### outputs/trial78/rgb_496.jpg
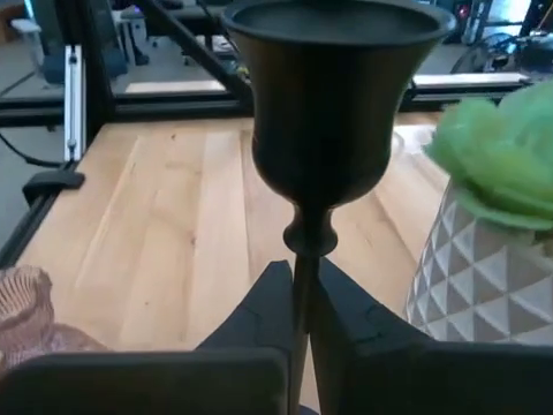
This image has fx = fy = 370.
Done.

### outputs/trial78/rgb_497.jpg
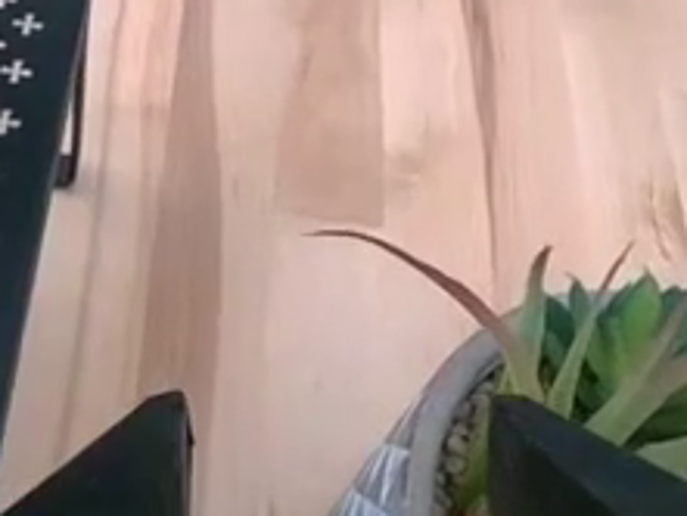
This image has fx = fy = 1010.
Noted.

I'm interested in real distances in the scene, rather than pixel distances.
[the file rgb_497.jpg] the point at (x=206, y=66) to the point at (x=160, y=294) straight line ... 0.117 m.
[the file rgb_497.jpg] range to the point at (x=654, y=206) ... 0.464 m.
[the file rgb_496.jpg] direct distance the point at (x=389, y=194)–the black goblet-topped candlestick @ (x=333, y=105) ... 0.344 m.
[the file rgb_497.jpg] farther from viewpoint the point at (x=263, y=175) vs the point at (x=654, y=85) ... The point at (x=654, y=85).
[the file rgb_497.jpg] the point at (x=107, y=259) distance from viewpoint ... 0.378 m.
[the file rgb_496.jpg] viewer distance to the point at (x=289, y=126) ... 0.072 m.
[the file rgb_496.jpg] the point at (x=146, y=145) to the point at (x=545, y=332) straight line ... 0.446 m.
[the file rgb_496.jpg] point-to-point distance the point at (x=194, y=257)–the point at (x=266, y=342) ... 0.262 m.
